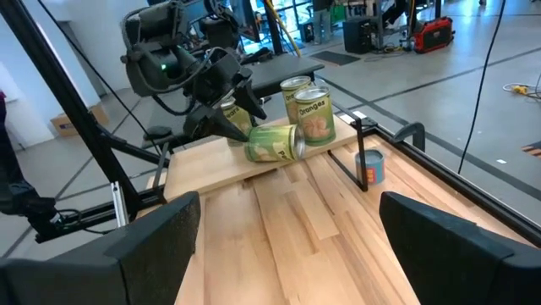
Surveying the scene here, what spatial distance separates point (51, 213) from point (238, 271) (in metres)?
0.597

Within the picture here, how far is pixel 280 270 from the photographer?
0.489m

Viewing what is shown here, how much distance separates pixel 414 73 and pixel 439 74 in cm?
28.7

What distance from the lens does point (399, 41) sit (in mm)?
4681

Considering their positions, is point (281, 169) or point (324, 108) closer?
point (324, 108)

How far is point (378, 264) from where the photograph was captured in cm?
45.3

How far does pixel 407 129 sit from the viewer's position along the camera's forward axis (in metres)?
0.712

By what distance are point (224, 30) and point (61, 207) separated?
2920 millimetres

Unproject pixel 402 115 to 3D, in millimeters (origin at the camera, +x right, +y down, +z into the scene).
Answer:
(1311, -382, 2668)

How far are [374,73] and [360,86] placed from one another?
517 mm

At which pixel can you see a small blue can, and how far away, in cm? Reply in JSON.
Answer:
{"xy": [369, 166], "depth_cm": 60.3}

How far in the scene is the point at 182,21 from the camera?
0.441 metres

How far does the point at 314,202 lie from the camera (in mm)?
623

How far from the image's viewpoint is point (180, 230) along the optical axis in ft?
0.283

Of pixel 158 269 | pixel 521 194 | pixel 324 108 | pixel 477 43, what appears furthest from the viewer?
pixel 477 43

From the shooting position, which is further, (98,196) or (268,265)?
(98,196)

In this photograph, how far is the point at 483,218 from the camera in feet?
1.578

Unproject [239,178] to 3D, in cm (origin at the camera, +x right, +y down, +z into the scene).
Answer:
(-5.4, 4.4, 52.5)
